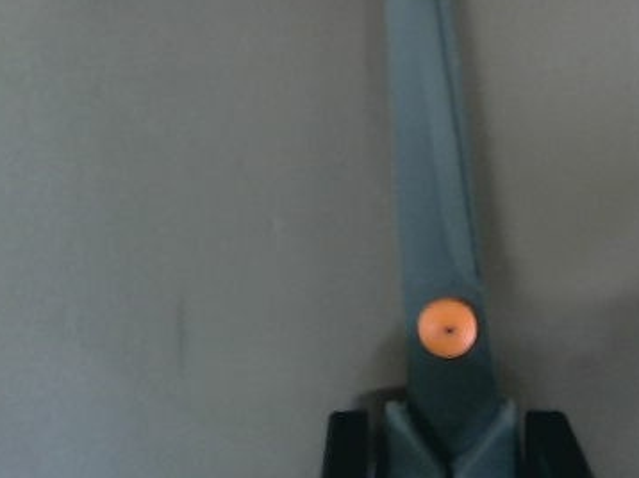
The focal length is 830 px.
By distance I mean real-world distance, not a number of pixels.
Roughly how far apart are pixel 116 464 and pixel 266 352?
0.038 metres

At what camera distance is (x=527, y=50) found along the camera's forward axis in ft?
0.469

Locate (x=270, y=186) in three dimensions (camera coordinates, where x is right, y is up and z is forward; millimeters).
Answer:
(-9, 10, 152)

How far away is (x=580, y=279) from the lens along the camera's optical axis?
15.2cm

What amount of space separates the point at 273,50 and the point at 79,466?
3.52 inches

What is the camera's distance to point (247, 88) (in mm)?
148

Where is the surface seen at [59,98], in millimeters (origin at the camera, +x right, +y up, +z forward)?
(-47, 25, 152)

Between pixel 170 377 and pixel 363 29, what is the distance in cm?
7.5

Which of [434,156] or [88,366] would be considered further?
[88,366]

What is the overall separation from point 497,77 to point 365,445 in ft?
0.226

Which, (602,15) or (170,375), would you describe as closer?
(602,15)

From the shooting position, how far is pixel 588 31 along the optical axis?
14.1cm

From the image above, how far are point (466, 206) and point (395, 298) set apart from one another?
0.023m

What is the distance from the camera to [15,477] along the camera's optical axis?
0.560ft

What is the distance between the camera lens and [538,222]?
5.92 inches

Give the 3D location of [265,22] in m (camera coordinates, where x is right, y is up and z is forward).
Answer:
(-0.010, 0.038, 0.145)

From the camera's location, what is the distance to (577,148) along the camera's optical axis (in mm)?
146

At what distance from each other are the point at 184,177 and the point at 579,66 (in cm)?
7.4

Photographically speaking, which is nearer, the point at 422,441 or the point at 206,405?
the point at 422,441

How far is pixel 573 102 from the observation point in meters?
0.144

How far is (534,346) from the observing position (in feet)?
0.513
